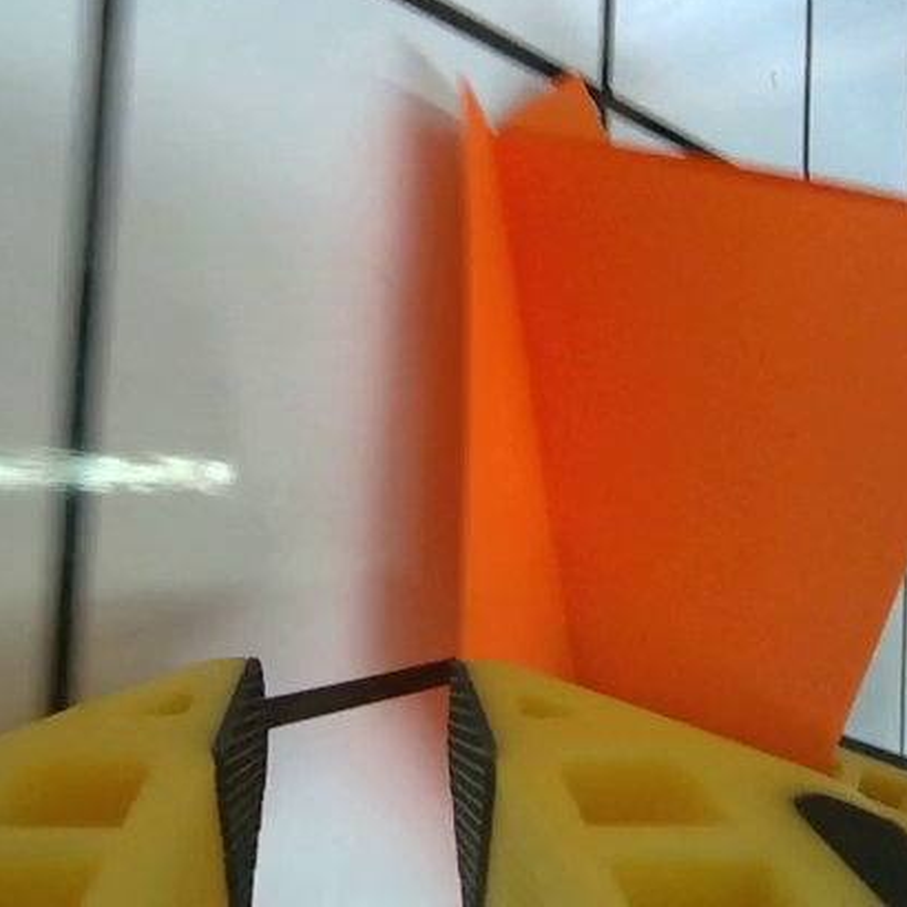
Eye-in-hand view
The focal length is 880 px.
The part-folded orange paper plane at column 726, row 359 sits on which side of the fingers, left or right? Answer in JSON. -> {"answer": "right"}
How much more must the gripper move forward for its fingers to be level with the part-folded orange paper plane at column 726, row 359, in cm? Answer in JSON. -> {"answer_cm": 4.6}
